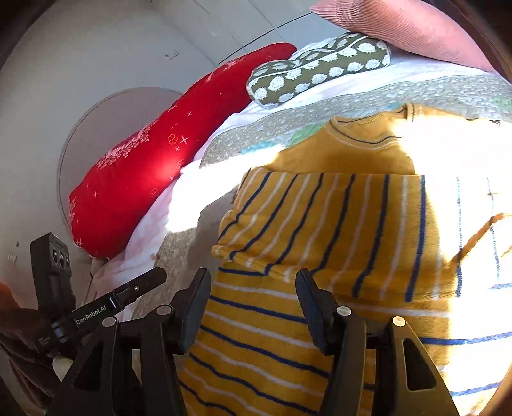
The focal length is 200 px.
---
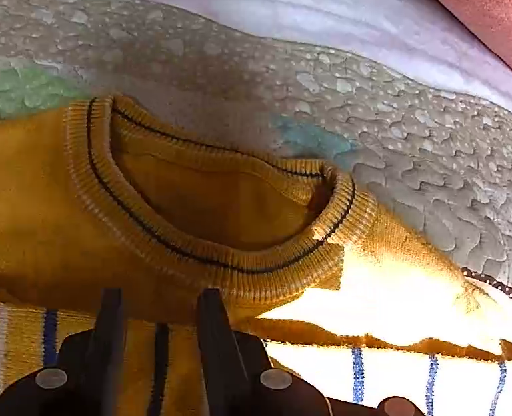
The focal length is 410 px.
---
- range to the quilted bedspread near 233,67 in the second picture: 10.0 inches.
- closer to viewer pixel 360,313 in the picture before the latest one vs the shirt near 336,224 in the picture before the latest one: Pixel 360,313 in the picture before the latest one.
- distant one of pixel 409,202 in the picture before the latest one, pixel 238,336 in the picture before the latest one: Pixel 238,336 in the picture before the latest one.
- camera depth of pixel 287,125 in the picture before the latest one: 13.6 inches.
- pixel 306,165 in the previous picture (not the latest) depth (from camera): 9.9 inches.
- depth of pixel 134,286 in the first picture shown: 6.1 inches.
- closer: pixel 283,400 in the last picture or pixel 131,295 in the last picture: Pixel 283,400 in the last picture.
